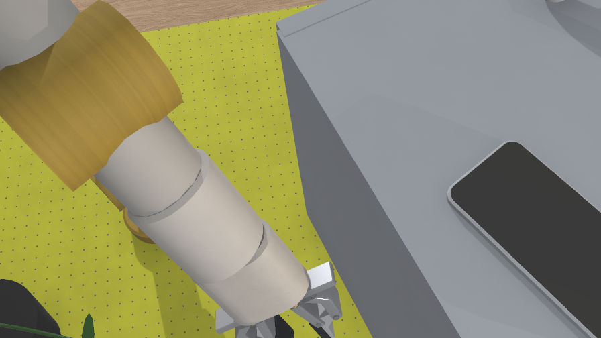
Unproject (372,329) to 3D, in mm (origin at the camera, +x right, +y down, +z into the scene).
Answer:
(94, 208, 767)

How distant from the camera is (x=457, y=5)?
515mm

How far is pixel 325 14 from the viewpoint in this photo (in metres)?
0.52

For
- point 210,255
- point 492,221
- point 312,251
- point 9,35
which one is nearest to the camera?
point 9,35

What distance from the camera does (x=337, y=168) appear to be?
530 millimetres

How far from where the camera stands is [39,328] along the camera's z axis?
2.434ft

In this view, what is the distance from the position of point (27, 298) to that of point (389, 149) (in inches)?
21.16

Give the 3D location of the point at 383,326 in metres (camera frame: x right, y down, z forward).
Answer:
(0.095, 0.180, 0.675)

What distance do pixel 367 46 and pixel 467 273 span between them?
0.21 meters

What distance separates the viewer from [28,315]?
2.421 feet

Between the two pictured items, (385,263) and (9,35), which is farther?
(385,263)

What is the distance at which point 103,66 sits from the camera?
11.29 inches

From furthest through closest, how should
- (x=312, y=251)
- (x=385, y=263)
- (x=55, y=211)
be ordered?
(x=55, y=211), (x=312, y=251), (x=385, y=263)

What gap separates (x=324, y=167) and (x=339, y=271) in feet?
0.92

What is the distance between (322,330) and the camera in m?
0.45

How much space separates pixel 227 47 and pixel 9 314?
0.55 m

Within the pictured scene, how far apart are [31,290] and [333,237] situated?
463 millimetres

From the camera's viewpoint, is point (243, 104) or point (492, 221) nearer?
point (492, 221)

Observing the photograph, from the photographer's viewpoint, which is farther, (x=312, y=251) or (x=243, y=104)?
(x=243, y=104)

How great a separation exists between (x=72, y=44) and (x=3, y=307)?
1.893ft

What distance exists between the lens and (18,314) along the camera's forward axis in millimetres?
740

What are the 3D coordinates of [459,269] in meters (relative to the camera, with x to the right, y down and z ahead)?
(0.111, 0.070, 0.410)

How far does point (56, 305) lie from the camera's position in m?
0.85
